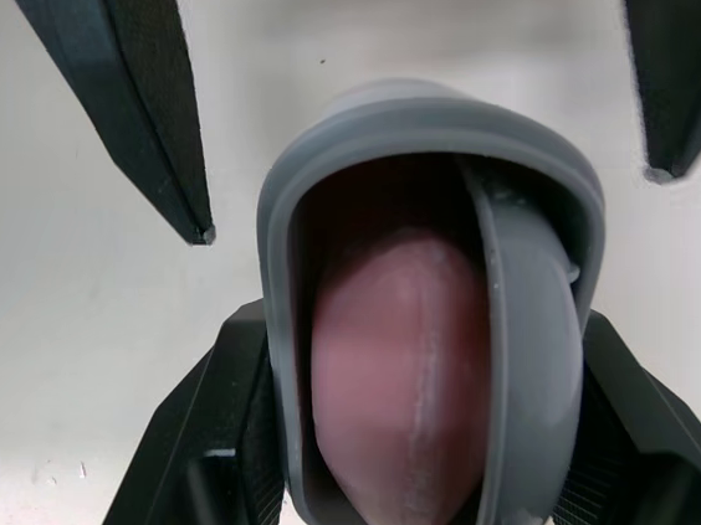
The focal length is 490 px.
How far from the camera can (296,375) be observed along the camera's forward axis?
0.202ft

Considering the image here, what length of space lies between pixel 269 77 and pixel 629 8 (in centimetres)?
8.7

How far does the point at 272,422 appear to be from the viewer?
0.210ft

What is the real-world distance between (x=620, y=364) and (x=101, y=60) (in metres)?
0.079

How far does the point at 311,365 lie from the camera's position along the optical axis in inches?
2.44

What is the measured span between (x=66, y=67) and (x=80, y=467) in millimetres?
134

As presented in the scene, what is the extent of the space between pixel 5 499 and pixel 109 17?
16.2 centimetres

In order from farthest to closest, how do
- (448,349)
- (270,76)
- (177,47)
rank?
(270,76), (177,47), (448,349)

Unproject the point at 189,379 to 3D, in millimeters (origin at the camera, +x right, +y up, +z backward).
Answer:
(-21, -15, -63)

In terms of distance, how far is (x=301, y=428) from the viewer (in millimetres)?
64

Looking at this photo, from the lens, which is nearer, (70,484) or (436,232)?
(436,232)

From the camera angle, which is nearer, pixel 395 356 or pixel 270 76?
pixel 395 356

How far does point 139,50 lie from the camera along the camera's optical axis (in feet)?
0.216

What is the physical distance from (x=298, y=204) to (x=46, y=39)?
39 mm

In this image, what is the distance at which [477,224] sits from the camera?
6.0 centimetres

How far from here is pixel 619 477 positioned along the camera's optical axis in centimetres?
5.6

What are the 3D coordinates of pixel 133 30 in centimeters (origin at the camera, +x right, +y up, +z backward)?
(-2.9, 3.1, -6.5)

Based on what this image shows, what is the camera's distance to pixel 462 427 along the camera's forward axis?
5.6 centimetres

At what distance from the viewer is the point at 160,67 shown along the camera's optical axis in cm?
7.2

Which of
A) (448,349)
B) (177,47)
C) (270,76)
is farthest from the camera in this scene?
(270,76)

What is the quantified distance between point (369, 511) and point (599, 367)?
3.5cm

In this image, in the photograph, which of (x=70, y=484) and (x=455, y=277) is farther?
(x=70, y=484)

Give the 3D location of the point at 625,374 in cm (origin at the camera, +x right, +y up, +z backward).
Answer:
(3.6, -1.5, -6.3)
